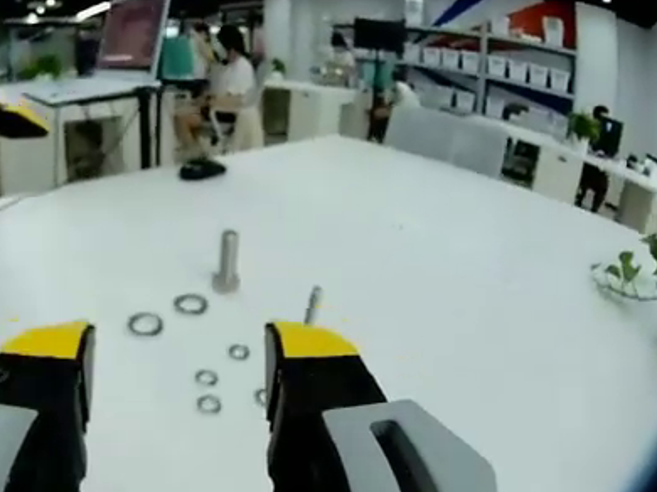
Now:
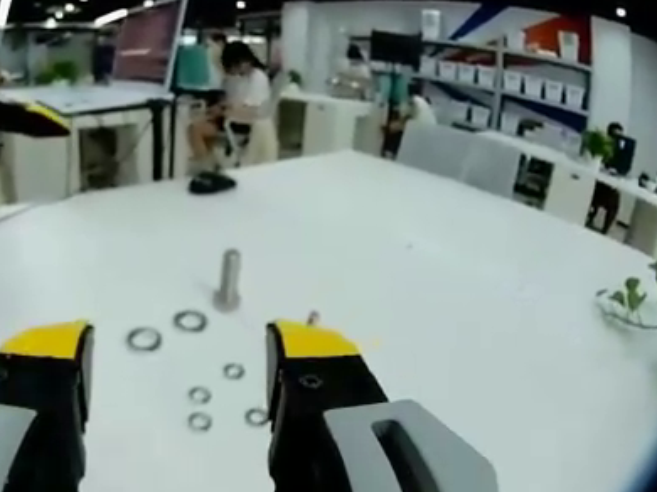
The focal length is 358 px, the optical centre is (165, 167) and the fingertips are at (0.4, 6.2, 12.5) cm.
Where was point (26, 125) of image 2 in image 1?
[3, 125]
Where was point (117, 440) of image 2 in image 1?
[120, 426]
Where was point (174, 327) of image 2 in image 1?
[174, 311]
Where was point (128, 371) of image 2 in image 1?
[130, 356]
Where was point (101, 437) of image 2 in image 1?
[104, 425]
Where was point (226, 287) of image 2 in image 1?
[225, 269]
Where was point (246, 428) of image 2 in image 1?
[255, 408]
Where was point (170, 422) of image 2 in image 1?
[175, 405]
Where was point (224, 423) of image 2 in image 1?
[231, 406]
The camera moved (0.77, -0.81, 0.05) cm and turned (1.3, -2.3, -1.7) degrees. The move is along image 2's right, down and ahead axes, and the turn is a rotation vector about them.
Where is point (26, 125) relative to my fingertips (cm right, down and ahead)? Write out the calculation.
Same point in image 1: (3, 125)
Lens distortion: too large to triangulate
Depth by eye: about 30.1 cm
Right of the camera: about -12.4 cm
Down from the camera: about -3.8 cm
From the fingertips = (right, down, depth) - fingertips = (-12.4, -3.8, 30.1) - (0.4, 6.2, 12.5) = (-12.8, -10.0, 17.6) cm
Between the fingers? no
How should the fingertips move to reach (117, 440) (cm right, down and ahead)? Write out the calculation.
Same point in image 1: (120, 426)
Lens distortion: too large to triangulate
Depth by eye: about 20.1 cm
Right of the camera: about -3.5 cm
Down from the camera: about 19.7 cm
From the fingertips = (right, down, depth) - fingertips = (-3.5, 19.7, 20.1) - (0.4, 6.2, 12.5) = (-3.9, 13.5, 7.6) cm
Between the fingers? no
